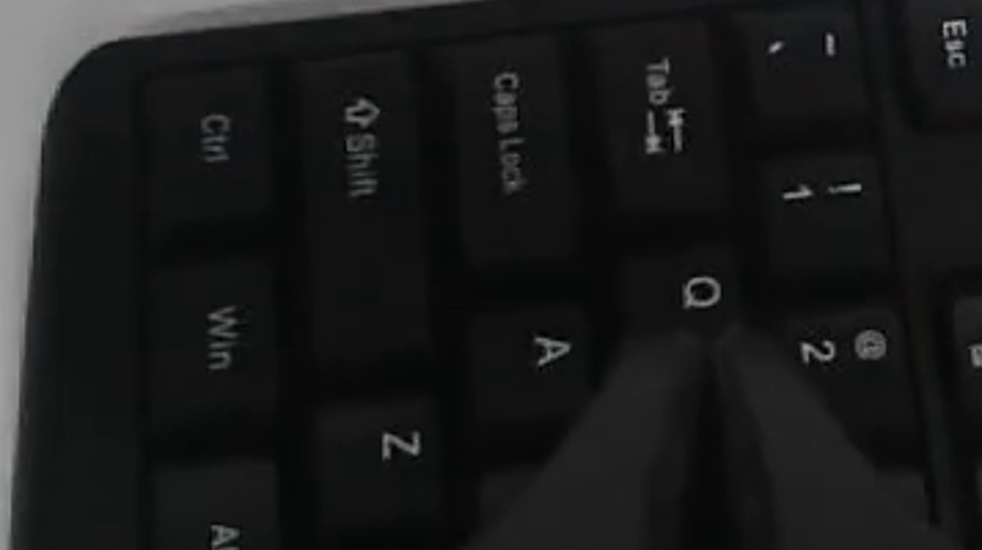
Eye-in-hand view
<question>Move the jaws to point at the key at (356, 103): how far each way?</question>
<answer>left 4.3 centimeters, then up 1.4 centimeters</answer>
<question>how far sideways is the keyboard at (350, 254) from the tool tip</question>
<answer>left 4.3 centimeters</answer>
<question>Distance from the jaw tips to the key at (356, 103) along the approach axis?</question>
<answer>around 6.4 centimeters</answer>
